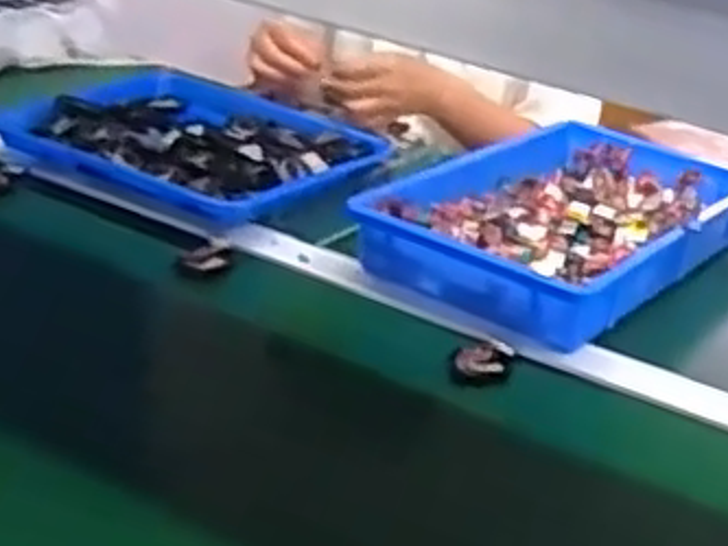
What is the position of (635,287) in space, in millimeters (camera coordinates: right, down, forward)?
(218, 13, 980)

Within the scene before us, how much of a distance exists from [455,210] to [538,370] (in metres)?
0.237

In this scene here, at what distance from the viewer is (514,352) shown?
930 mm

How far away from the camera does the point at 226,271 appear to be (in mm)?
1089

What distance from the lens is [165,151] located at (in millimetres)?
1179

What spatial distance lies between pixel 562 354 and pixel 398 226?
18.0cm

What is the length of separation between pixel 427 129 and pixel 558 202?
0.250m

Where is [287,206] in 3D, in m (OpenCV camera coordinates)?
(-0.064, -0.061, 1.126)

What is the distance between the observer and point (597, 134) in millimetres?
1231

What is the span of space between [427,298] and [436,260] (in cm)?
3.2

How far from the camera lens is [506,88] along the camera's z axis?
1.378 m

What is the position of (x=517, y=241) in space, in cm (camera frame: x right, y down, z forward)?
(13.1, -2.7, 105.1)

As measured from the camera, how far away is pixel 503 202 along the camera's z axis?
1.123m

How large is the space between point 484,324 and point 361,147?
0.314 m

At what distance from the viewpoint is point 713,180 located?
1165 mm

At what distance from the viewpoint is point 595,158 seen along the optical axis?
1.220 metres

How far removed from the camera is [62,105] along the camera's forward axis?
1.244 m
